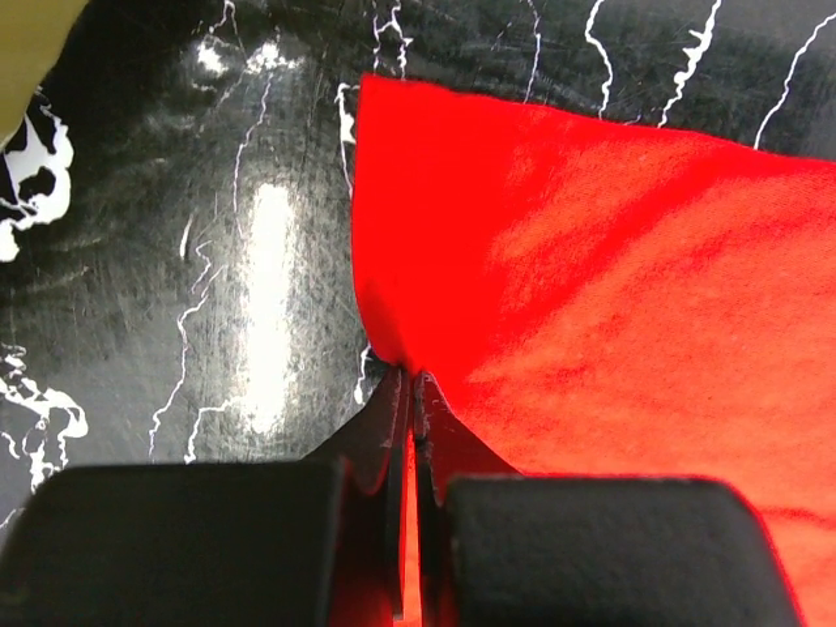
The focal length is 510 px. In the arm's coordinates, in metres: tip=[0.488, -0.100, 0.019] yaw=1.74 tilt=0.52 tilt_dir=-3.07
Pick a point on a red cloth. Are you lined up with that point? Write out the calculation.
Red cloth: at (610, 293)
Spot straight below the gripper: (413, 384)
Gap right in the picture ≈ 0.056 m
Gap up in the picture ≈ 0.028 m
Picture right, in the arm's axes = (cos(yaw), sin(yaw)) = (cos(1.74), sin(1.74)) = (-0.168, 0.986)
Picture up, in the arm's axes = (-sin(yaw), cos(yaw)) = (-0.986, -0.168)
Move = gap right · picture right + gap up · picture up = 0.056 · (-0.168, 0.986) + 0.028 · (-0.986, -0.168) = (-0.037, 0.051) m
Target = tip + move = (0.488, -0.100) + (-0.037, 0.051) = (0.451, -0.049) m
Length of the move = √((-0.037)² + 0.051²) = 0.063 m
Lined up (within 0.02 m)? 0.063 ≥ 0.02, so no
